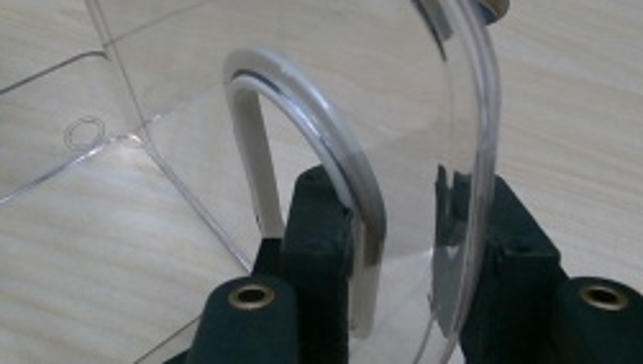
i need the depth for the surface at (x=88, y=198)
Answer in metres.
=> 0.204 metres
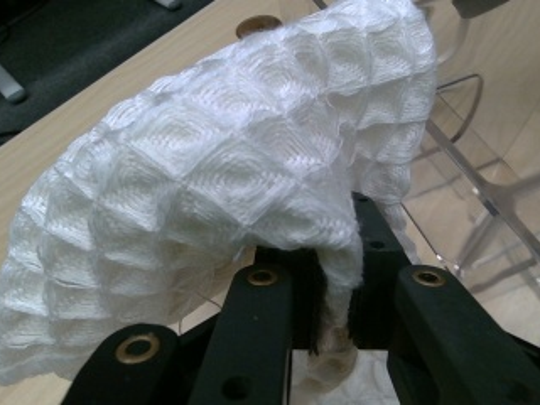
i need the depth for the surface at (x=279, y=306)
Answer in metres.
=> 0.066 metres
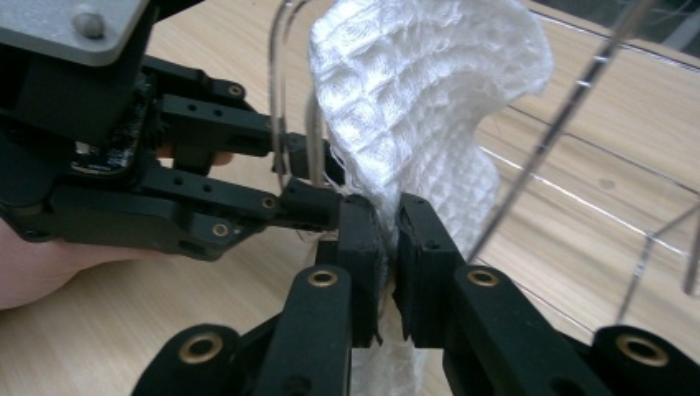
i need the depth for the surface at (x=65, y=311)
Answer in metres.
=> 0.198 metres
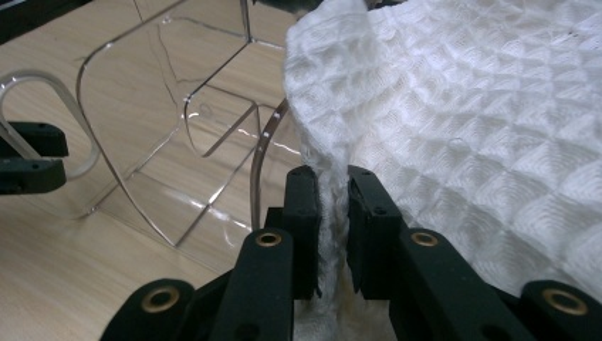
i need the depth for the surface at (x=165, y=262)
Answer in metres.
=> 0.217 metres
